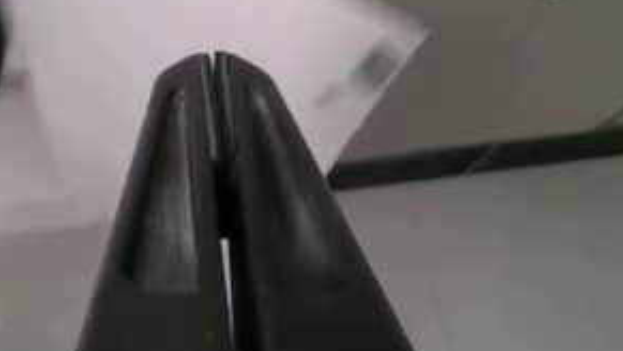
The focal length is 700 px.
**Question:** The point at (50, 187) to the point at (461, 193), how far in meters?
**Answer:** around 0.69 meters

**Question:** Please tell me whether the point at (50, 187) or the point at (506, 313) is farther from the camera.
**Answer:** the point at (506, 313)

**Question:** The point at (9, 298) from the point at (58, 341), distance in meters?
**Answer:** around 0.10 meters

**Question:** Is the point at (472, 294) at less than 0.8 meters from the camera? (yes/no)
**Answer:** no

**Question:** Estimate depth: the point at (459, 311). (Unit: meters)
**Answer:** around 1.21 meters

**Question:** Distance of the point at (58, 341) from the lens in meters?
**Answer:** around 1.04 meters

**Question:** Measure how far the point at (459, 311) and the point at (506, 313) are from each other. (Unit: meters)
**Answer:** around 0.08 meters

